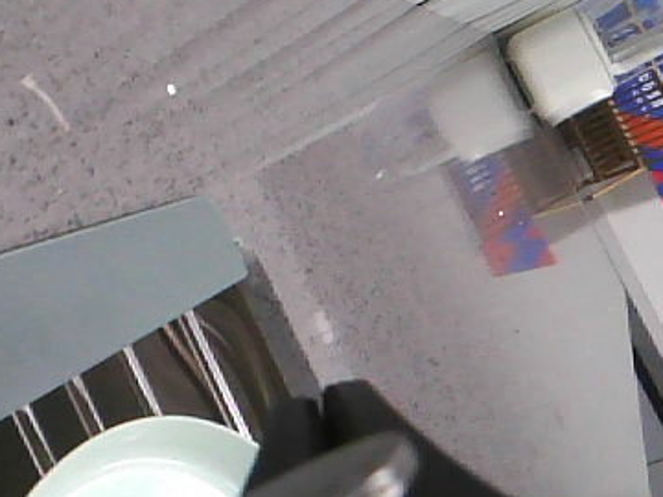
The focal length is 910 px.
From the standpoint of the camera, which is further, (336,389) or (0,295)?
(0,295)

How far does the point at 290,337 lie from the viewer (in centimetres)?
37.7

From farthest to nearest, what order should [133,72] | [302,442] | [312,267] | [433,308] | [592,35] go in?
[592,35] > [433,308] > [312,267] > [133,72] > [302,442]

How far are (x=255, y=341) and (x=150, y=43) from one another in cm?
12.4

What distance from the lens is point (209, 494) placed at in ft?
1.079

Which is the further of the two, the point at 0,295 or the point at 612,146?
the point at 612,146

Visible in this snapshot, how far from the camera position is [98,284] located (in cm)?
25.4

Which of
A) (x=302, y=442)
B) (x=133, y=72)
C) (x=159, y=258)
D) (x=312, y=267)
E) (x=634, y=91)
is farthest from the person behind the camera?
(x=634, y=91)

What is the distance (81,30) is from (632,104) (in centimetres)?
157.4

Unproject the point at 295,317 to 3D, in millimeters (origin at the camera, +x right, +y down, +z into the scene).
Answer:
(-15, 29, 386)

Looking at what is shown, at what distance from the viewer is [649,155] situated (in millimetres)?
1761

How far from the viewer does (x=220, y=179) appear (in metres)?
0.366

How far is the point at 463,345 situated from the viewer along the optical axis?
609 millimetres

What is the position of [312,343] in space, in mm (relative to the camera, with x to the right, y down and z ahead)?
(-8, 41, 393)

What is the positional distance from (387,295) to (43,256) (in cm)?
29.5

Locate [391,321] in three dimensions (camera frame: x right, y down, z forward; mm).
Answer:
(32, 39, 500)

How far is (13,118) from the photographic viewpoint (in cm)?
25.1

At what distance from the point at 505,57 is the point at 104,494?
4.364ft

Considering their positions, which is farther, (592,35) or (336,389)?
(592,35)

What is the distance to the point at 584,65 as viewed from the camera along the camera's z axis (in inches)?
58.32

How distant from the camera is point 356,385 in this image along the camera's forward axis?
0.120 meters

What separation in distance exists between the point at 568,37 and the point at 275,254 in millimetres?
1202

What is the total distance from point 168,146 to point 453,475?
0.860 feet
